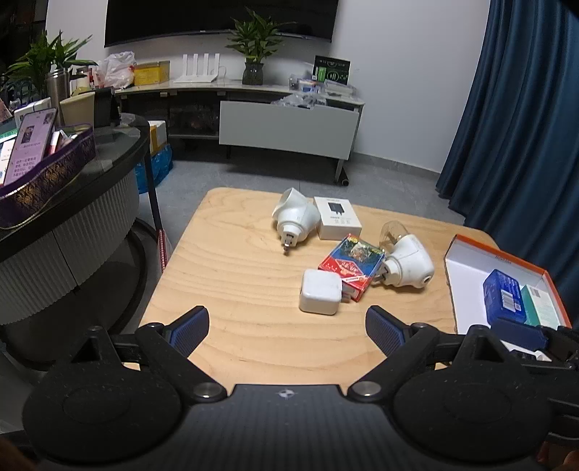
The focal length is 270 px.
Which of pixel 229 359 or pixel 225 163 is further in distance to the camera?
pixel 225 163

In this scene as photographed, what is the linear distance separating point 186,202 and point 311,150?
587mm

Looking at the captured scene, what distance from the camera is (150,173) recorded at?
641mm

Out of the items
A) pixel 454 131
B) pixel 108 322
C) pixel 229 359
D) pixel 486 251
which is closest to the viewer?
pixel 229 359

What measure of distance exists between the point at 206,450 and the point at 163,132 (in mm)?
1359

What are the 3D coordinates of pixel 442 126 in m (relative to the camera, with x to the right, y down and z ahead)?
(0.972, -0.772, 1.385)

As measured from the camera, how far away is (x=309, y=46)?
3.840 feet

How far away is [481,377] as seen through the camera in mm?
54

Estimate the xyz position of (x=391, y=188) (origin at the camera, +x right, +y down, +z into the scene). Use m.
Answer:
(0.585, -0.346, 1.448)

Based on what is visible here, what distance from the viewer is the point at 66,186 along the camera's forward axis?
0.29 meters

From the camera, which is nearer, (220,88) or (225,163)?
(220,88)

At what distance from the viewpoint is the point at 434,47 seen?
1058mm

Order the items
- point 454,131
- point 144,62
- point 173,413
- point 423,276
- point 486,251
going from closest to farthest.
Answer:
point 173,413 → point 423,276 → point 486,251 → point 144,62 → point 454,131

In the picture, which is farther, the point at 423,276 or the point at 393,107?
the point at 393,107

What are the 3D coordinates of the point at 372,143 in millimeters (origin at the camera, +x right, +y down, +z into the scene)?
(522, -656, 1547)

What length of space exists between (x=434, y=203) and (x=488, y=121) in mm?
600

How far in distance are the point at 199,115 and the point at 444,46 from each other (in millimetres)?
1447

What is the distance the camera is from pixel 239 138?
3.633ft

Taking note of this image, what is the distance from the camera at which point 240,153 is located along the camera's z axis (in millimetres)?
1475

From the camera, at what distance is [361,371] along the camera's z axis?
227 millimetres

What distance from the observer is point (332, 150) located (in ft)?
3.74

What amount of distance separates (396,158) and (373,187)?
1.245ft
